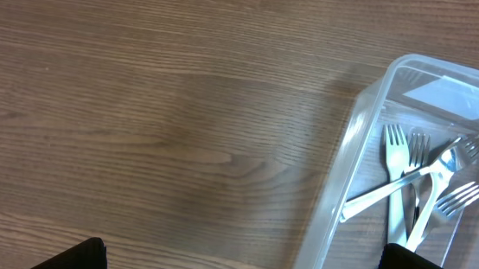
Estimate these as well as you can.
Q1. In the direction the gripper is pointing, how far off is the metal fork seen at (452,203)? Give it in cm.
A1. 19.5 centimeters

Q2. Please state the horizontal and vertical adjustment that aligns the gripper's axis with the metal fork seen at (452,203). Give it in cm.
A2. 24.1 centimeters right, then 12.3 centimeters down

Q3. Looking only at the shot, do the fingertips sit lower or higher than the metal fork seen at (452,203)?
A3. lower

